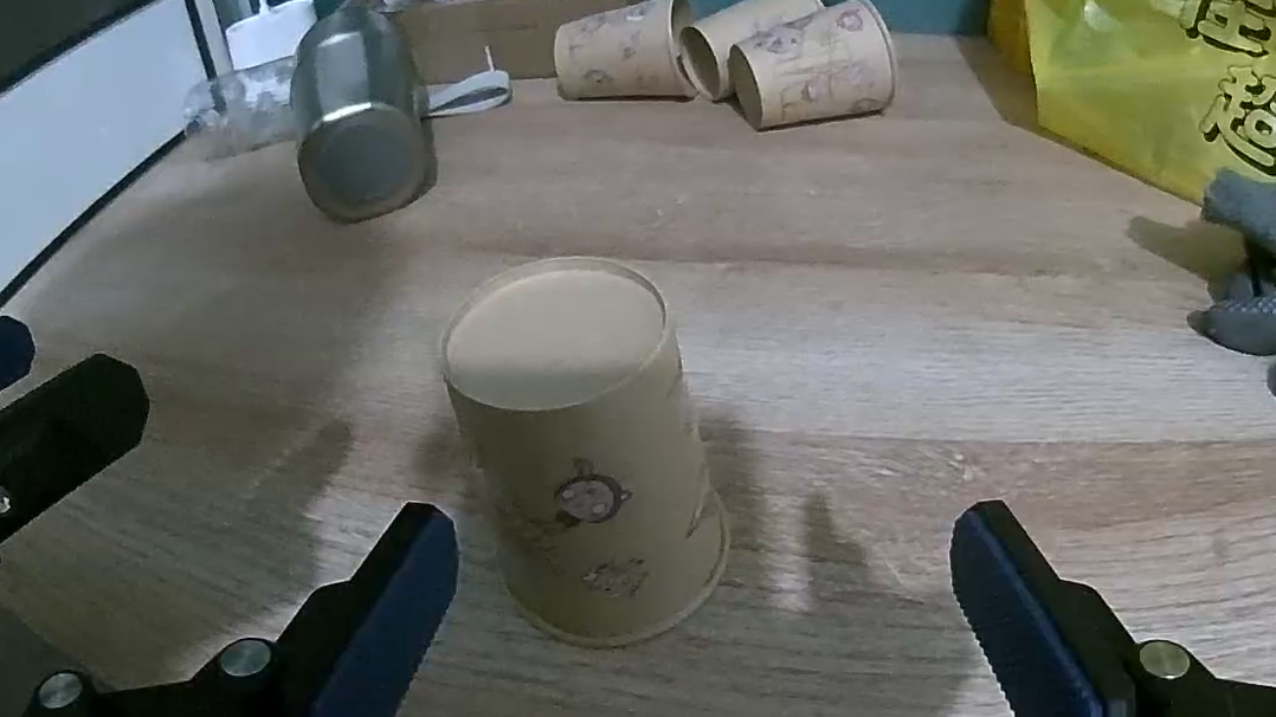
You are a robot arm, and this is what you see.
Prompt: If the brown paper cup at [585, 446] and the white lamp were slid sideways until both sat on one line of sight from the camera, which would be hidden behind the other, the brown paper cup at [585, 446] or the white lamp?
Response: the white lamp

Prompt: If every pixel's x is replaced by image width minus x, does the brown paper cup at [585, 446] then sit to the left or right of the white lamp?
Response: left

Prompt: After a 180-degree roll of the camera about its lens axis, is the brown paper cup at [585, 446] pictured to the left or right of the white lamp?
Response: left

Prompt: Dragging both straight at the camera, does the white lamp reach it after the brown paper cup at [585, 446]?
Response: yes

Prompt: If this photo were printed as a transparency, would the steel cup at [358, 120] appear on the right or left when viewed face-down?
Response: right

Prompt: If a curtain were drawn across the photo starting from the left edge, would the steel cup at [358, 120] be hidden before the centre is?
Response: yes

